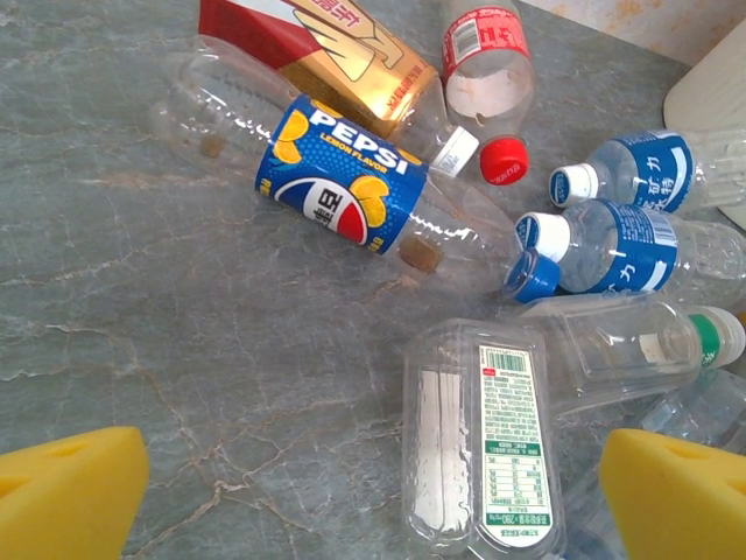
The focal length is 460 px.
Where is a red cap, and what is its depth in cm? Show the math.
Pixel: (504, 158)
Endpoints: (480, 161), (527, 161)
Span in pixels = 527 − 480 = 47 px
True span ≈ 2.9 cm
Distance from the camera = focal length × true span ÷ span in pixels = 460 × 2.9 ÷ 47 = 28.4 cm
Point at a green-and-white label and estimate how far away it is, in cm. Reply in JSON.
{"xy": [516, 506], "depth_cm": 17.7}
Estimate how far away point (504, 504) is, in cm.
17.5
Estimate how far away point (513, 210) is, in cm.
33.3
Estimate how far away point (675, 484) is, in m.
0.073
